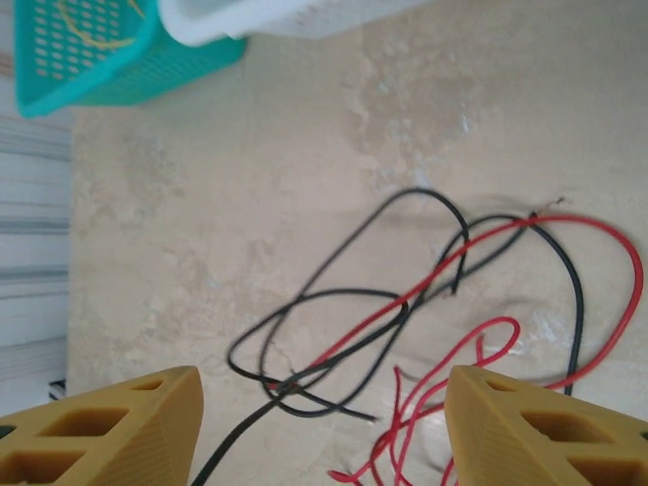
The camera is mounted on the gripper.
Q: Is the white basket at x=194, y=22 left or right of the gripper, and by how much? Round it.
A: left by 0.07 metres
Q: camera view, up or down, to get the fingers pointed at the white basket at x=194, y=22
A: up
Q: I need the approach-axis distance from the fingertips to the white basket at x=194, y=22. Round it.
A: 0.18 metres
